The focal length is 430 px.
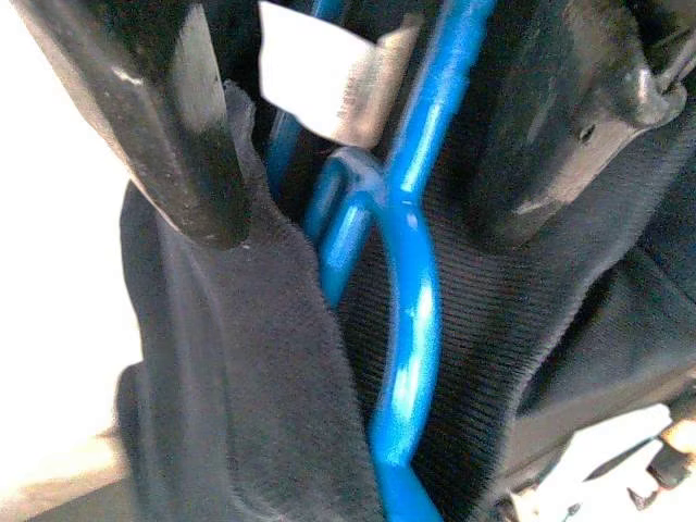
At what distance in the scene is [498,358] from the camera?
90mm

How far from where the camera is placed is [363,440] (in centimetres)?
7.8

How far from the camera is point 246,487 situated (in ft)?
0.302

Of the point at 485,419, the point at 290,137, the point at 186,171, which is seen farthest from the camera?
the point at 290,137

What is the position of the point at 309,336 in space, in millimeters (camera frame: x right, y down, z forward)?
(-8, 14, 91)

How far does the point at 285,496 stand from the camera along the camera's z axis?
86mm

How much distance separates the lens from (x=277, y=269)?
101 millimetres

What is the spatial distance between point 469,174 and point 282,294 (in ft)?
0.162

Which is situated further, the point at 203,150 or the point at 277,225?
the point at 277,225

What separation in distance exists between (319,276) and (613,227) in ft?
0.211

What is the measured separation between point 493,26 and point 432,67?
0.059 feet

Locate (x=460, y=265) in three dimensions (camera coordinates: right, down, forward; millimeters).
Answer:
(25, -1, 98)

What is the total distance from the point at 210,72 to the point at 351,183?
3.5 cm

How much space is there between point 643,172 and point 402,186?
0.179ft

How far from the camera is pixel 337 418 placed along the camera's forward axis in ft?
0.268

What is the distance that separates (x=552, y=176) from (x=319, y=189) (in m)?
0.054

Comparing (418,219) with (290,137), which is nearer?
(418,219)

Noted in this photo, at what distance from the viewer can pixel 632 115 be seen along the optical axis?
56 mm

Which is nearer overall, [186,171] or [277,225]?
[186,171]

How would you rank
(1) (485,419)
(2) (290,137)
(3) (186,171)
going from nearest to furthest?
(3) (186,171) < (1) (485,419) < (2) (290,137)

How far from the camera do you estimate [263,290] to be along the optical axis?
0.334 ft

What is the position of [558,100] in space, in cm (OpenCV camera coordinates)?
(3.0, -2.4, 6.3)

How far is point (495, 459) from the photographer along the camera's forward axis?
8.2cm
